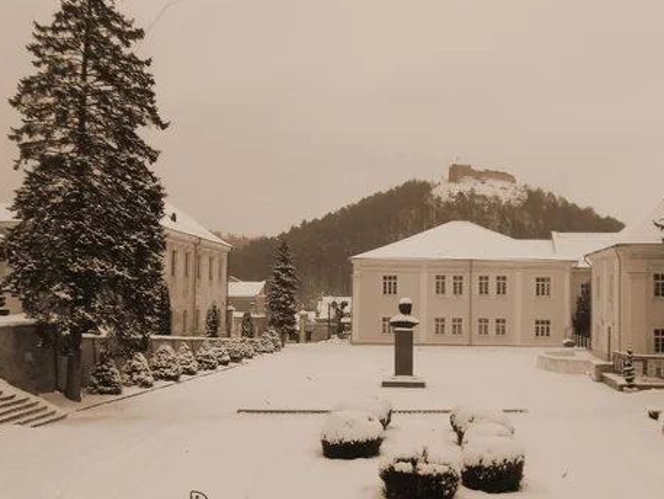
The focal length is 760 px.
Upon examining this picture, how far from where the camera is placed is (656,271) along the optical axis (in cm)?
3795

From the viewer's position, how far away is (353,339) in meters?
54.7

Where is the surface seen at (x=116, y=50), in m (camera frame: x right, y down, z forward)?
(-6.51, -6.03, 23.19)

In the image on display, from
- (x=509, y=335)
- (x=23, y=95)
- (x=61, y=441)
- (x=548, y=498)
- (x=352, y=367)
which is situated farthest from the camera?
(x=509, y=335)

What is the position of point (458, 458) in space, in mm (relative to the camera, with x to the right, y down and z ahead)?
(2408, 3976, 14613)

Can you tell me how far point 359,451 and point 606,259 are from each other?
28924 mm

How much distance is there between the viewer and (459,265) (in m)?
54.5

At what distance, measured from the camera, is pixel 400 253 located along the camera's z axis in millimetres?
55565

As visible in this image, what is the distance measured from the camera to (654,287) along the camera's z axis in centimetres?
3795

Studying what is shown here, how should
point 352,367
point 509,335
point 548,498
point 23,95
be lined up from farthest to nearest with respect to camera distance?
point 509,335 > point 352,367 > point 23,95 > point 548,498

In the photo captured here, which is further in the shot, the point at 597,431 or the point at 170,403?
the point at 170,403

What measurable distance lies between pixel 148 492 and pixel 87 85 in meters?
13.5

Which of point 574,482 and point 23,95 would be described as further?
point 23,95

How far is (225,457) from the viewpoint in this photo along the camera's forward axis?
16.5m

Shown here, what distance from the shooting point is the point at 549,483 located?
14.3 m

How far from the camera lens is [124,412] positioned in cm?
2313

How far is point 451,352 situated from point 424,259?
8965mm

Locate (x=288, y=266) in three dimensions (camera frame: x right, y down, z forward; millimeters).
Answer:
(-3295, 1315, 58273)

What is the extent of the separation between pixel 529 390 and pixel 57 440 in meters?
17.6

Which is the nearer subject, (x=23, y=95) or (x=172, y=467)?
(x=172, y=467)

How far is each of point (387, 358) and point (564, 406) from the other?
18.9 metres

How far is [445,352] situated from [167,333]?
16.8m

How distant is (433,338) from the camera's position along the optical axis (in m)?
54.2
